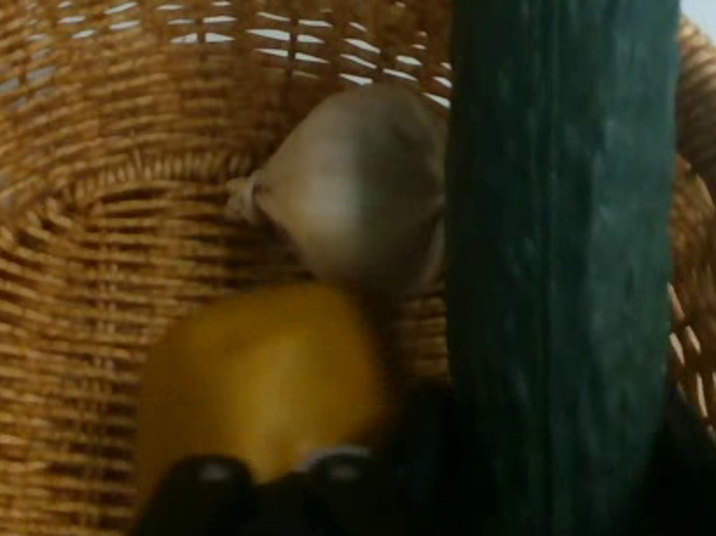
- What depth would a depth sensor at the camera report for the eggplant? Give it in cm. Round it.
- There isn't an eggplant in this view.
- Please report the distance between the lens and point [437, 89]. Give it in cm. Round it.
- 24 cm
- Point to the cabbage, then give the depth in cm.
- This image doesn't seem to have a cabbage in it.
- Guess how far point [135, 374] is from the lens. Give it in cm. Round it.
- 26 cm
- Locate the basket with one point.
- [34, 168]
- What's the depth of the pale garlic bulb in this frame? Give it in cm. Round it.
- 23 cm
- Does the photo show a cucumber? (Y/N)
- Y
